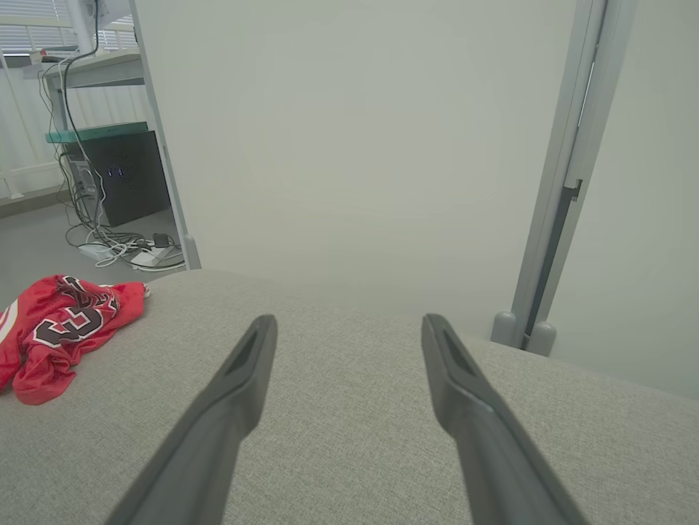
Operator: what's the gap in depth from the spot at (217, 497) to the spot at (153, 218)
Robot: The spot at (153, 218) sits deeper in the scene than the spot at (217, 497), by 2186mm.
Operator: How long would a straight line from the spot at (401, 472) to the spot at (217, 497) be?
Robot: distance from the spot at (401, 472) to the spot at (217, 497) is roughly 232mm
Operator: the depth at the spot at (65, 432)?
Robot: The distance between the camera and the spot at (65, 432) comes out to 295mm.
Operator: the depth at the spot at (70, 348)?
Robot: The camera sees the spot at (70, 348) at a depth of 387mm.
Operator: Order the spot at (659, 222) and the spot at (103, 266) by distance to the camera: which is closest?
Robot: Of the two, the spot at (659, 222) and the spot at (103, 266), the one nearest the camera is the spot at (659, 222).
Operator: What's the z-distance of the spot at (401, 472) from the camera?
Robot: The distance between the camera and the spot at (401, 472) comes out to 254mm.
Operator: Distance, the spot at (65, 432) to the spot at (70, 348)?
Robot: The actual distance between the spot at (65, 432) and the spot at (70, 348) is close to 123mm.
